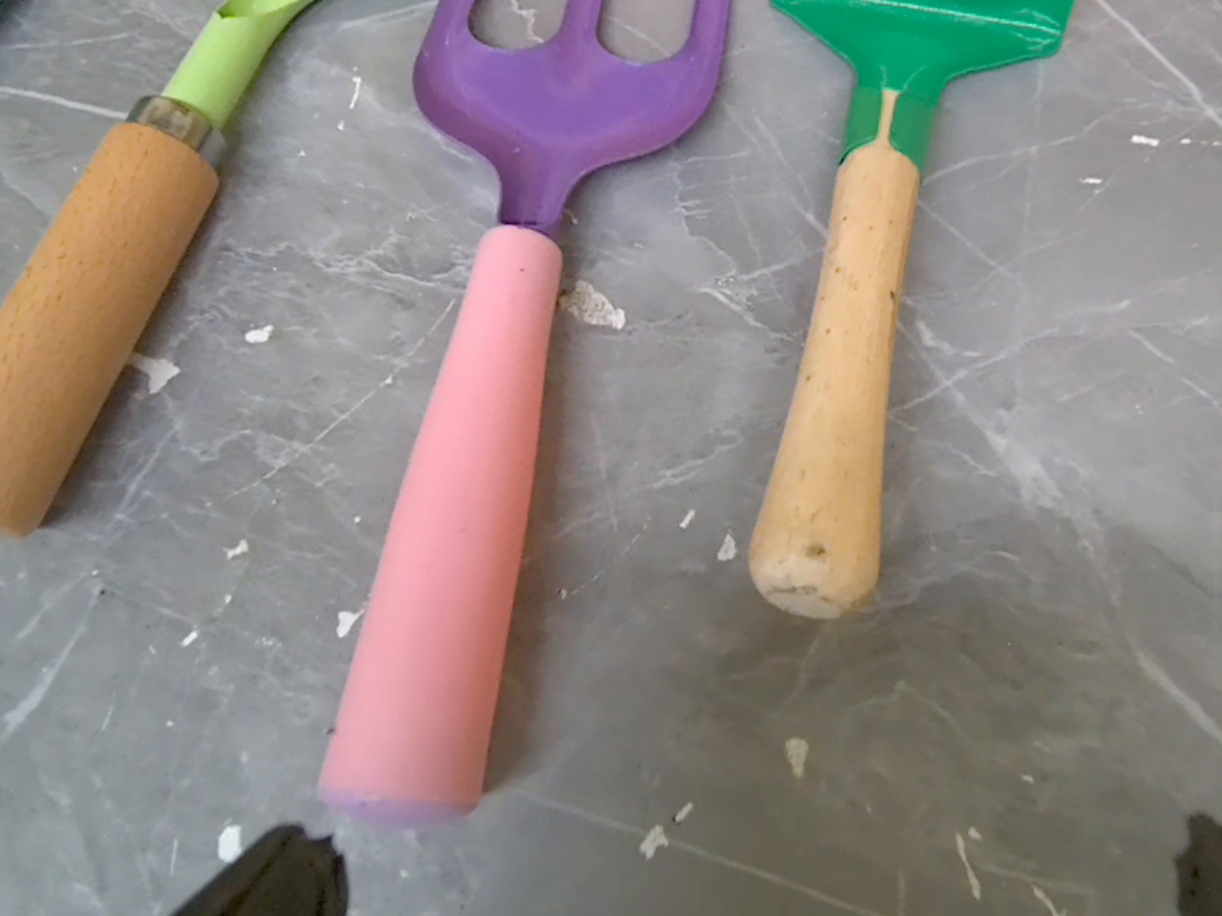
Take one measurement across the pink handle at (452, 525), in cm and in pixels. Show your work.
Real size ≈ 2.3 cm
Edges: (395, 510), (523, 544)
Size in the image = √((523 − 395)² + (544 − 510)²) = 132 px
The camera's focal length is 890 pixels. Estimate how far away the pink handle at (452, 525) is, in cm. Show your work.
Distance from the camera = focal length × real size / size in the image = 890 × 2.3 / 132 = 15.5 cm
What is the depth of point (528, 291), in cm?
17.9
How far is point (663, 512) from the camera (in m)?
0.18
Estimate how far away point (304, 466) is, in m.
0.18
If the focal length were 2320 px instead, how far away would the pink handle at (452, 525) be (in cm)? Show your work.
Distance from the camera = focal length × real size / size in the image = 2320 × 2.3 / 132 = 40.4 cm
